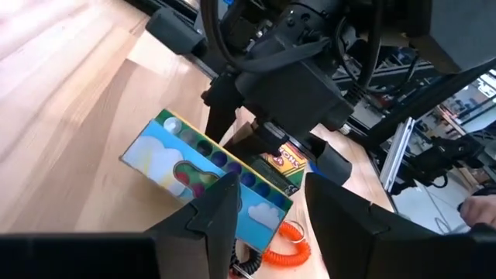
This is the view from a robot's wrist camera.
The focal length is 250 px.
For the TCP to aim directly at the crayon box near 203,162, the required in-plane correction is 32 millimetres to the left and 6 millimetres up.
The crayon box near 203,162 has a depth from the camera of 118 millimetres.
